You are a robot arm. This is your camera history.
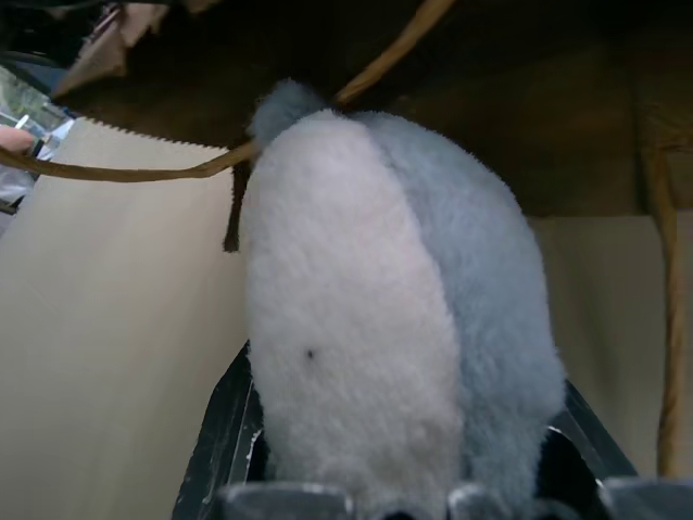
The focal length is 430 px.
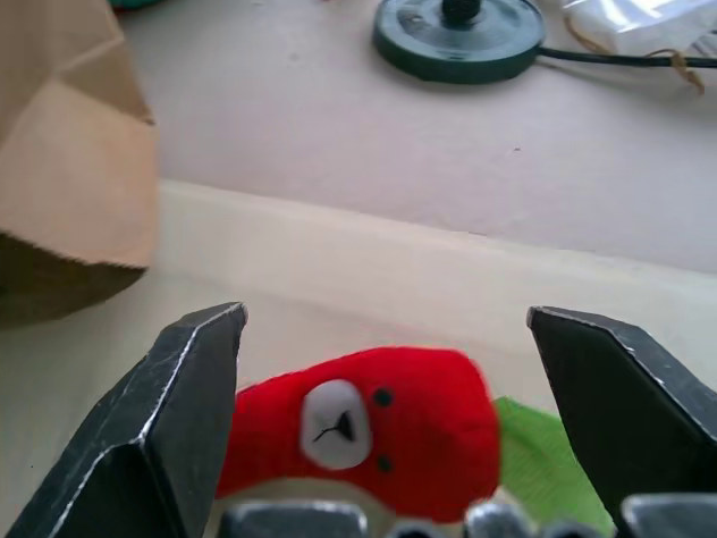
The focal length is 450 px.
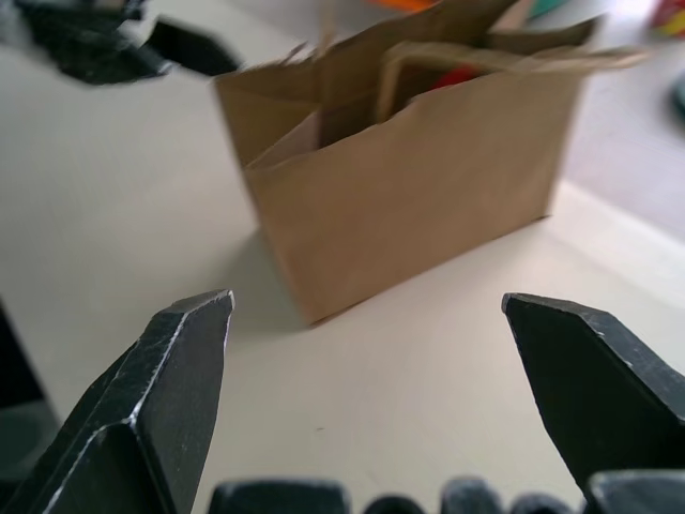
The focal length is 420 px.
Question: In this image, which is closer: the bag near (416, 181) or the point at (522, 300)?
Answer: the point at (522, 300)

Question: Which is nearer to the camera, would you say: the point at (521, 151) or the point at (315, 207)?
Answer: the point at (315, 207)

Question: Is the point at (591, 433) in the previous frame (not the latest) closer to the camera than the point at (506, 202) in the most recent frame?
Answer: yes

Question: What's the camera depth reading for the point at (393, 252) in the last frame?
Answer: 11.0in

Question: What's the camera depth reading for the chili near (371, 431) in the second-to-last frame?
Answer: 5.1in

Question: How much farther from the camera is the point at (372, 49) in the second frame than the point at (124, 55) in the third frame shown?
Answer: 2.0in

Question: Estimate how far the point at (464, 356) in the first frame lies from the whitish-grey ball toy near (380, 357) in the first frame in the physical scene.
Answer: 0.4in

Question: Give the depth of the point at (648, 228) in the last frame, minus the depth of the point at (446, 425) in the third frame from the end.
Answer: 10.2in

